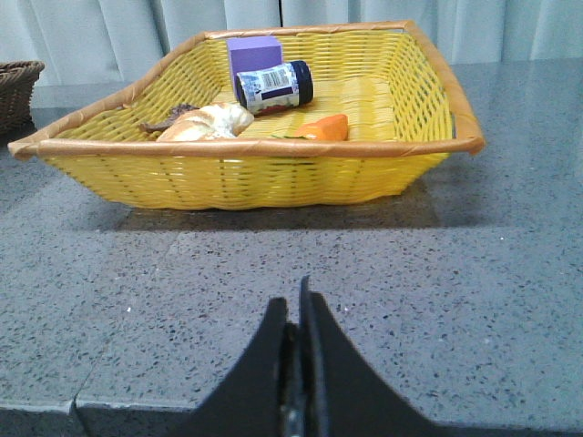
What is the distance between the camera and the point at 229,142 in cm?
26.6

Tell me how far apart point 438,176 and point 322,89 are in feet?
0.827

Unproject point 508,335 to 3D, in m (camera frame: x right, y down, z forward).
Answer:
(0.102, 0.059, 0.210)

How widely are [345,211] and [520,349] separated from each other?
0.480 feet

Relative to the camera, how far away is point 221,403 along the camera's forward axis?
0.070 m

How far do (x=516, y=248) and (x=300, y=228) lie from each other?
0.133 meters

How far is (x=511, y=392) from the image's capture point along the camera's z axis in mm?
184

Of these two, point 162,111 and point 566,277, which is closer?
point 566,277

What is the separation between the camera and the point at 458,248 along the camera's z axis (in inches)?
10.75

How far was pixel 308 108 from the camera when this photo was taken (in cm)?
51.3

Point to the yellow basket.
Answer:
[273, 173]

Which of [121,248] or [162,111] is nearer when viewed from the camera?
[121,248]

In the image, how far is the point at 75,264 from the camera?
0.288 metres

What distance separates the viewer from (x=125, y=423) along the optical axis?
0.195 meters

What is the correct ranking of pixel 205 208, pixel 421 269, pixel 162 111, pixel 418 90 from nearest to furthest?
pixel 421 269 → pixel 205 208 → pixel 418 90 → pixel 162 111

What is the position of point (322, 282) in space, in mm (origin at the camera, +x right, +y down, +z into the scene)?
(19, 42, 253)

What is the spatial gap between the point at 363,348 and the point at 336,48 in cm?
46.5

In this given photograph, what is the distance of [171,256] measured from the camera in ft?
0.942
